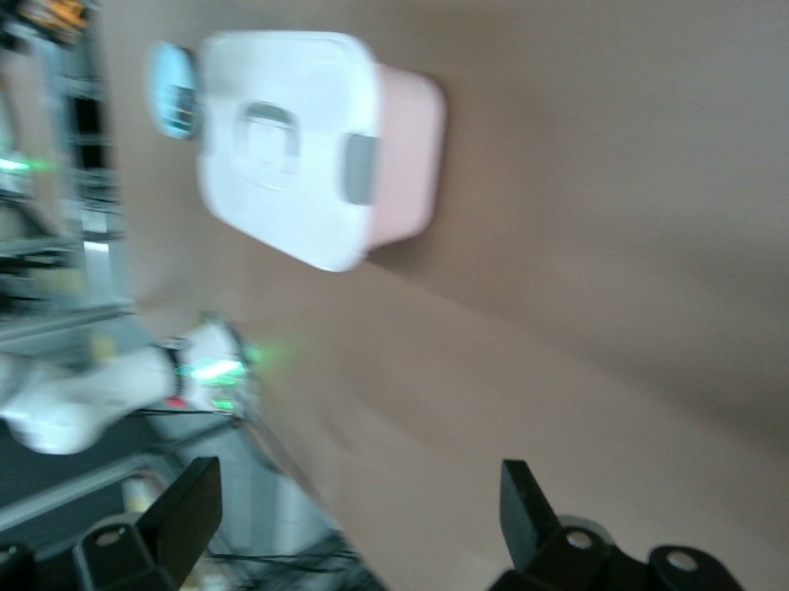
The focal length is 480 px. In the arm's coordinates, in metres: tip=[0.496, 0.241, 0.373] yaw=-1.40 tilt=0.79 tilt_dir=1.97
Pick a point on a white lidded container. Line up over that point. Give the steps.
White lidded container: at (290, 143)
Where the gripper would land: (678, 279)
Offset right in the picture: about -0.363 m
Offset up in the picture: about 0.125 m
Picture right, in the arm's axes = (cos(yaw), sin(yaw)) = (cos(-1.40), sin(-1.40)) = (0.170, -0.985)
Picture up, in the arm's axes = (-sin(yaw), cos(yaw)) = (0.985, 0.170)
Move = offset right * picture right + offset up * picture up = -0.363 * (0.170, -0.985) + 0.125 * (0.985, 0.170) = (0.061, 0.379) m
Goal = tip + move = (0.496, 0.241) + (0.061, 0.379) = (0.557, 0.620) m
Distance to move = sqrt(0.061^2 + 0.379^2) = 0.384 m
Lined up before moving (within 0.02 m)? 0.384 >= 0.02, so no
